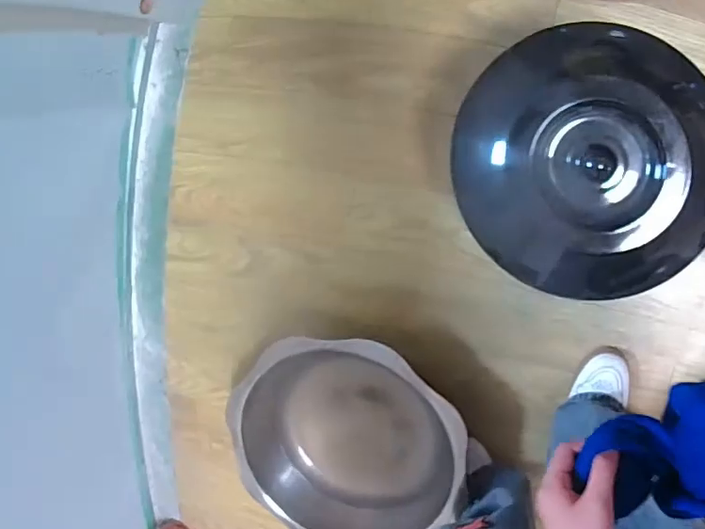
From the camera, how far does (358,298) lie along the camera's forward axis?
37.79 inches

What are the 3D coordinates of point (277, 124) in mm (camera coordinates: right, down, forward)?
(-133, -228, 936)

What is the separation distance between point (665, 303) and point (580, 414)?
21.7cm

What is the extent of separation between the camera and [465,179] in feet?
1.84

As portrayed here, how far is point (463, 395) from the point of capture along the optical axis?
3.081ft

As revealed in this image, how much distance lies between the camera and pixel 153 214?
1.00m

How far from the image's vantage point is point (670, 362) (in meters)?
0.80

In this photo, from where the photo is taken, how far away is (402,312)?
0.95m

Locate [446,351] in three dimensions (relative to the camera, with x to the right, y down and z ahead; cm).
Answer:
(15.3, 14.2, 93.3)

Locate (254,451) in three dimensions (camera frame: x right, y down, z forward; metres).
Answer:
(-0.186, 0.318, 0.988)

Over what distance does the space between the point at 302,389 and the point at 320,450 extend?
11.1 centimetres

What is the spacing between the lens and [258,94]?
0.94m

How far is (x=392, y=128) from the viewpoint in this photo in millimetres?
901

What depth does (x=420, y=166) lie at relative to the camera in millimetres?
901
